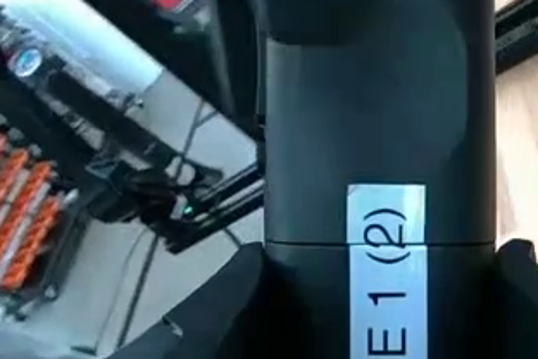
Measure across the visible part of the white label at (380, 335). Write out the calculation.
True size ~ 1.2 cm
Edge pixels: (351, 335), (427, 335)
Size in the image = 427 - 351 = 76 px
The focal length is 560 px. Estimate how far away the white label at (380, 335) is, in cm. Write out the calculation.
Distance from the camera = focal length * true size / size in the image = 560 * 1.2 / 76 = 8.8 cm
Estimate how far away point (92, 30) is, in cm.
416.4
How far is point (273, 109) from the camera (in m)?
0.10
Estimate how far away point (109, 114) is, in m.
2.57
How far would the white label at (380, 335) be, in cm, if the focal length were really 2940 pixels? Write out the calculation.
Distance from the camera = focal length * true size / size in the image = 2940 * 1.2 / 76 = 46.4 cm
